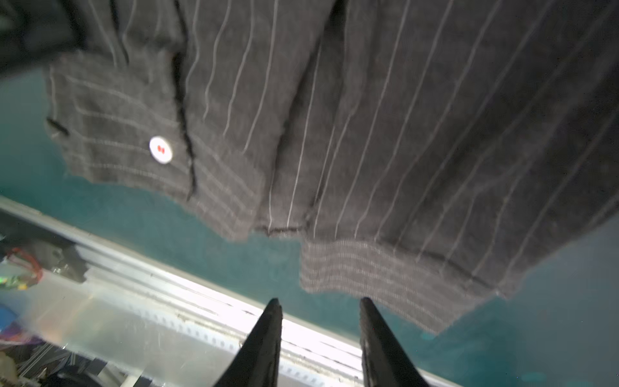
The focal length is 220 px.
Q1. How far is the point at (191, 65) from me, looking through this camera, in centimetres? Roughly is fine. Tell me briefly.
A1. I'd say 9 centimetres.

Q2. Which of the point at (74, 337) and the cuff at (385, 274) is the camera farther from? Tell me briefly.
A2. I think the point at (74, 337).

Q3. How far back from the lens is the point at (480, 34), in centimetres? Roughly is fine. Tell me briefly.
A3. 7 centimetres or so.

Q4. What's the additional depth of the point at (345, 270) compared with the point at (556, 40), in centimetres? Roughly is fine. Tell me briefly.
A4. Around 7 centimetres deeper.

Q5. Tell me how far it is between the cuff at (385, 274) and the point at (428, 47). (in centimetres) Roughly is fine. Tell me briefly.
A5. 10 centimetres

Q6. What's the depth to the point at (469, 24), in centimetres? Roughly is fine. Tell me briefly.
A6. It's roughly 7 centimetres from the lens.

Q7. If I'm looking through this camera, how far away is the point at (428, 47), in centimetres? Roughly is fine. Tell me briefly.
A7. Roughly 7 centimetres.

